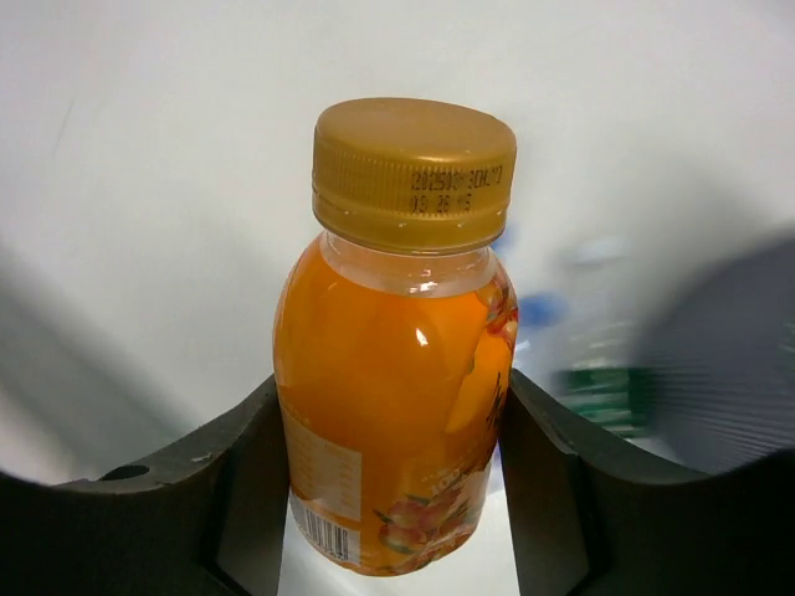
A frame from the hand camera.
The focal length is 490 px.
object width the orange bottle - 0.052 meters
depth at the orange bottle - 0.092 meters
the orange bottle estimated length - 0.113 meters
